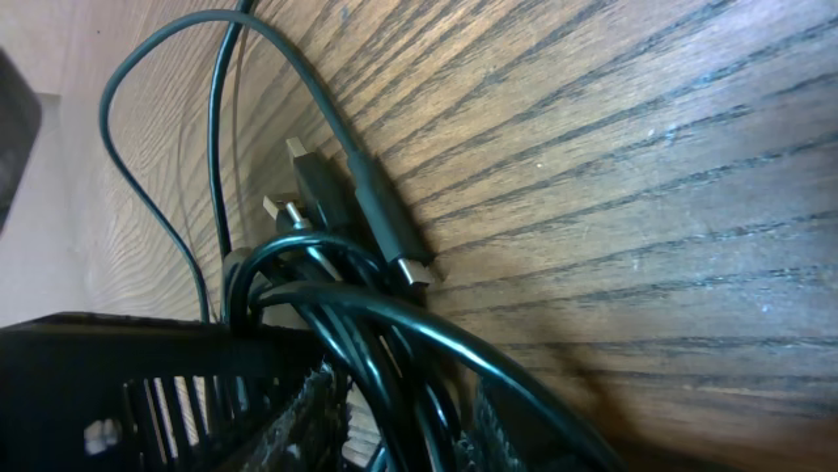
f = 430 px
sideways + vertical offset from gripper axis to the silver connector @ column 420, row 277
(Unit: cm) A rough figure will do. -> 0 centimeters right; 2 centimeters up
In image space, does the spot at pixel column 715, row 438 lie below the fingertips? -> yes
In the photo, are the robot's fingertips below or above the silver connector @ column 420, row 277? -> below
